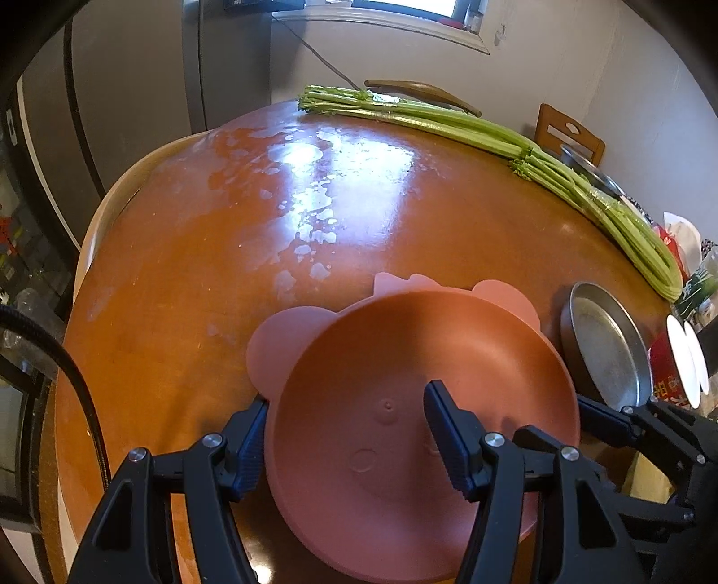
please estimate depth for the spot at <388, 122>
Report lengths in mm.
354mm.
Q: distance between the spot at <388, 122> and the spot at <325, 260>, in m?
0.327m.
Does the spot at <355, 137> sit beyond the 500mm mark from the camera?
No.
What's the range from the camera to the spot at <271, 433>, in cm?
9.1cm.
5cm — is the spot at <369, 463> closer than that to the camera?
No.
